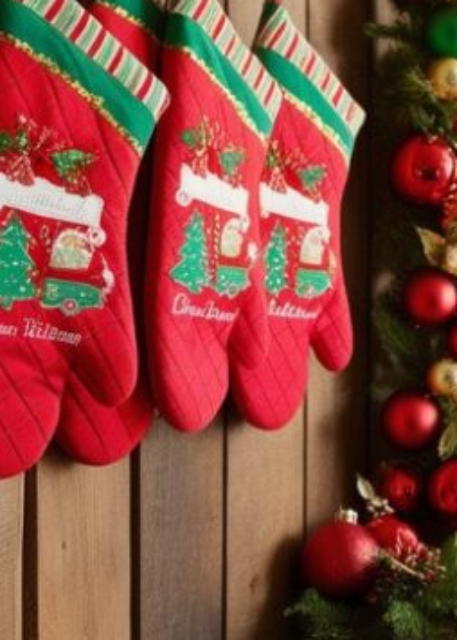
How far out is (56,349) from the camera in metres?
1.85

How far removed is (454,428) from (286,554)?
27cm

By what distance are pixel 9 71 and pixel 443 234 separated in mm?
780

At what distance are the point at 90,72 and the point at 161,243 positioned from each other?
205 mm

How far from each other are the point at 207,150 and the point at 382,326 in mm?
473

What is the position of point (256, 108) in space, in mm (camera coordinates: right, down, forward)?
(30, -227, 2100)

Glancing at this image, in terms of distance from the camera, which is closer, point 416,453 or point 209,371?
point 209,371

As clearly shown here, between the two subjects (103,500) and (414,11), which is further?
(414,11)

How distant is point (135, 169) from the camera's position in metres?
1.90

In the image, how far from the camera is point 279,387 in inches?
85.9

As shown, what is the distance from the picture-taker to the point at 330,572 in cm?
222

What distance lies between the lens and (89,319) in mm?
1863

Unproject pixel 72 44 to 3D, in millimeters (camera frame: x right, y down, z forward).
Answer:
(-146, -260, 1837)

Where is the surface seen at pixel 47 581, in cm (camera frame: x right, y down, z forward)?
(-18, 26, 191)

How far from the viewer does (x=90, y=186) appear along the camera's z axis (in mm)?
1862

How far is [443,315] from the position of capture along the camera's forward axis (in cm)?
240

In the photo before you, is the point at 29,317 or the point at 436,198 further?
the point at 436,198

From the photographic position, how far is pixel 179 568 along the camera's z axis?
2097mm

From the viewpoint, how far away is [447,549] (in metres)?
2.27

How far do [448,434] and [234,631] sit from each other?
0.39 metres

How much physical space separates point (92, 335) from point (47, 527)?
20 cm
